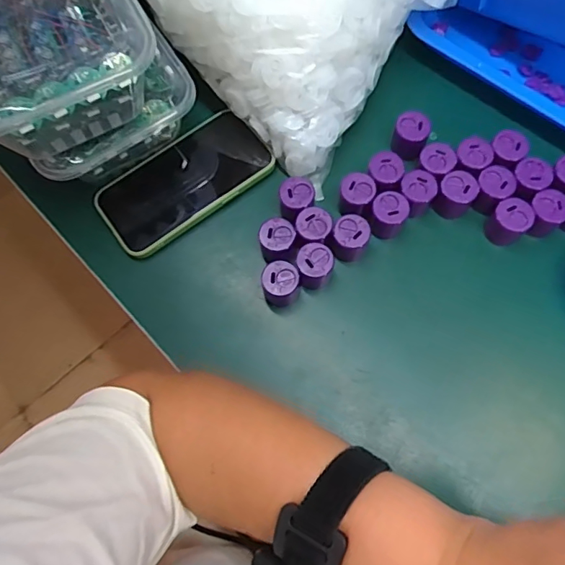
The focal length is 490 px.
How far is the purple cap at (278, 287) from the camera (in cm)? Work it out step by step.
Endpoints: (280, 260), (280, 308)
Physical size ≈ 3.7 cm
Size in the image = 308 - 260 = 48 px
Distance = focal length · physical size / size in the image = 490 · 3.7 / 48 = 37.8 cm
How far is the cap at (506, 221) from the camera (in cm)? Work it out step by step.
Endpoints: (525, 201), (494, 244)
Physical size ≈ 4.2 cm
Size in the image = √((525 - 494)² + (244 - 201)²) = 53 px
Distance = focal length · physical size / size in the image = 490 · 4.2 / 53 = 38.8 cm
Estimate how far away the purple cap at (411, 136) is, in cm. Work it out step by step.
Endpoints: (421, 112), (399, 156)
Physical size ≈ 4.1 cm
Size in the image = √((421 - 399)² + (156 - 112)²) = 49 px
Distance = focal length · physical size / size in the image = 490 · 4.1 / 49 = 41.0 cm
